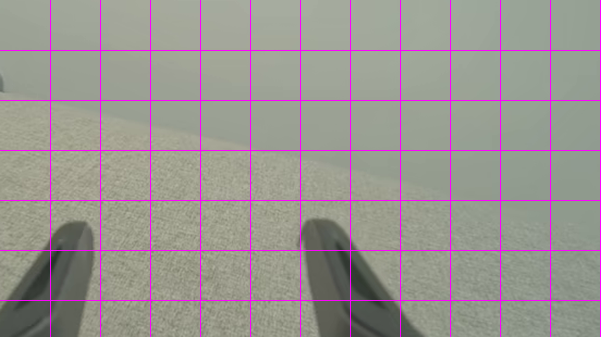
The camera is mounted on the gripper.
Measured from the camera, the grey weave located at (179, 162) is 29.9cm away.
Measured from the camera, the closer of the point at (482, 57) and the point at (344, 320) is the point at (344, 320).
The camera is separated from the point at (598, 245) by 34.7cm.
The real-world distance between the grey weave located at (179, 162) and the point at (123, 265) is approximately 10.1cm.
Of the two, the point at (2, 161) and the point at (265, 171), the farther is the point at (265, 171).
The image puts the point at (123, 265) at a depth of 20.7cm.
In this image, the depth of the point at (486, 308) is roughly 25.5cm.
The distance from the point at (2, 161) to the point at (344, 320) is 23.0cm.
